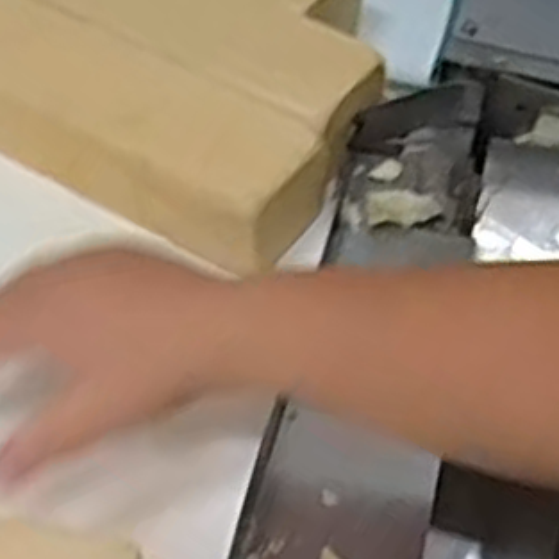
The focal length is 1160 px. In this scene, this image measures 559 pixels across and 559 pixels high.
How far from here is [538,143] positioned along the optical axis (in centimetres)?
71.6

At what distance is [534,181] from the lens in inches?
26.51

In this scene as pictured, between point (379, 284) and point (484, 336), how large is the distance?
0.163ft

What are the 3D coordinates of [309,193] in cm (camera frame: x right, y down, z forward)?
(1.7, -4.7, 63.3)

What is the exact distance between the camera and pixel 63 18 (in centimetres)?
70.2

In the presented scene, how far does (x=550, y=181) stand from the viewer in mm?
675

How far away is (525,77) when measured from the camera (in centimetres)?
71.6

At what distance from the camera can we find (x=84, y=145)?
0.654 m

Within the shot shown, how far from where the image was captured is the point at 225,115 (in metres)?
0.650

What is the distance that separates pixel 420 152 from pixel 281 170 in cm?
12.2

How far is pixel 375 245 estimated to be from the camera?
65.8 centimetres

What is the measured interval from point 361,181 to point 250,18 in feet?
0.406

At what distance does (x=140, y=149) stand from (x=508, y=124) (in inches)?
9.17

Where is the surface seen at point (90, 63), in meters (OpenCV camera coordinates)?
(-0.109, -0.124, 0.675)

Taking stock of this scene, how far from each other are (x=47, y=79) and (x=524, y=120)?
28.7cm

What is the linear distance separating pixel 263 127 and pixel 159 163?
0.198 feet

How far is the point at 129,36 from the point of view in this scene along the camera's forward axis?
696 mm

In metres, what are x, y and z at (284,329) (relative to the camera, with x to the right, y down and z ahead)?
(0.002, 0.020, 0.462)
